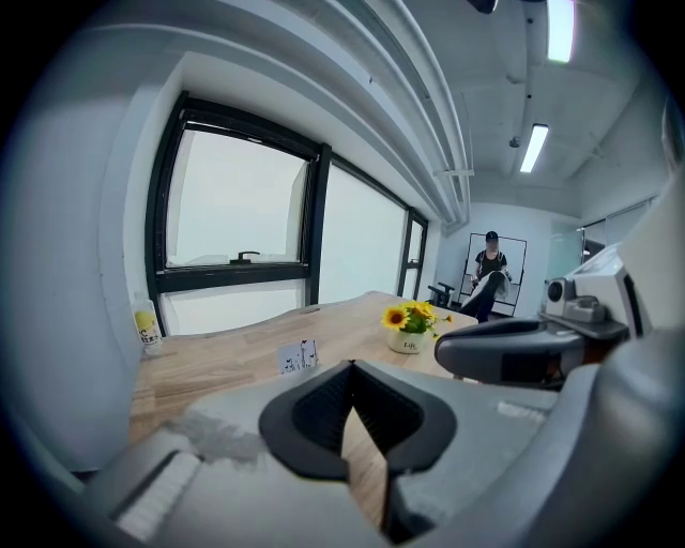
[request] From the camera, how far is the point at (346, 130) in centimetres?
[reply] 77.1
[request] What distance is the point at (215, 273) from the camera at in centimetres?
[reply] 69.2
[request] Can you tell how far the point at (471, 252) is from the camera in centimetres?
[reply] 276.6
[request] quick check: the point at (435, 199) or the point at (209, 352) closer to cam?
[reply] point at (209, 352)
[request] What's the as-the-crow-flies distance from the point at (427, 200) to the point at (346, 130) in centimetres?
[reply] 165.5
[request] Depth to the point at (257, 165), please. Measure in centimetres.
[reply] 75.7
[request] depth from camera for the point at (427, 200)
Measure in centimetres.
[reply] 197.3
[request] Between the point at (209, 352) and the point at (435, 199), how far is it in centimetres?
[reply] 294.4
